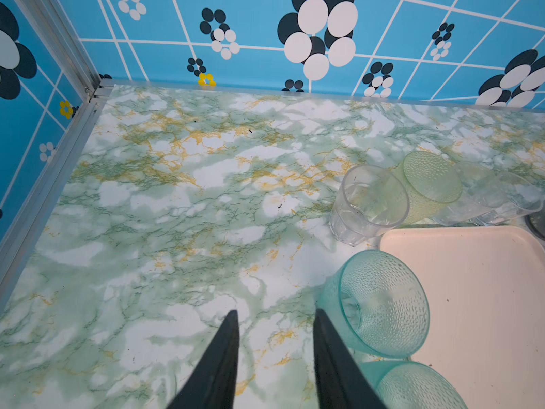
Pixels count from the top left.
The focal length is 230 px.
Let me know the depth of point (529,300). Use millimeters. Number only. 327
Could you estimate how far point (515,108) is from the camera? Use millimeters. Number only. 578
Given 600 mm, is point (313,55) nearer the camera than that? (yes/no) Yes
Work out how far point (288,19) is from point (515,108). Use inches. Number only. 25.3
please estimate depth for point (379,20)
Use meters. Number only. 0.410
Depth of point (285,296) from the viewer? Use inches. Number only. 12.0
